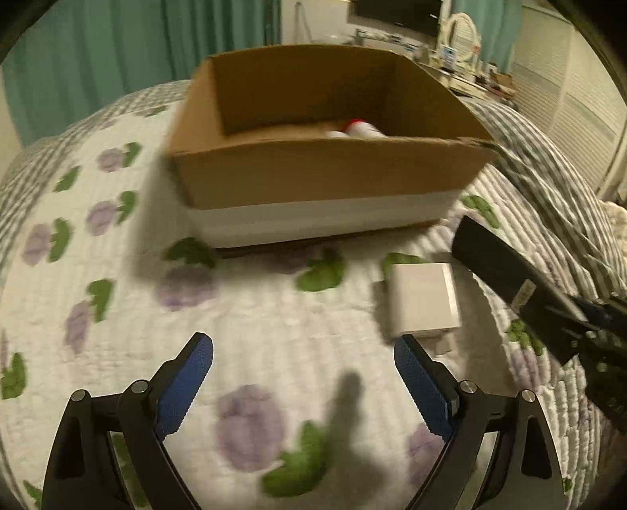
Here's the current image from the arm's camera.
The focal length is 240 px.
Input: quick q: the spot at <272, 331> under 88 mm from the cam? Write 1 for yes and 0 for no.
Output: 0
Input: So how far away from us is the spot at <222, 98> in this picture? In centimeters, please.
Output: 21.7 cm.
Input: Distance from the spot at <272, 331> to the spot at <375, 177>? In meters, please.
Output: 0.110 m.
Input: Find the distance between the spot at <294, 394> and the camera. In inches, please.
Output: 4.7 in.
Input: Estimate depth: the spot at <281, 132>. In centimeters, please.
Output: 26.0 cm.
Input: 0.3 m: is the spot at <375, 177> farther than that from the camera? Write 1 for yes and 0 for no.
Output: 0
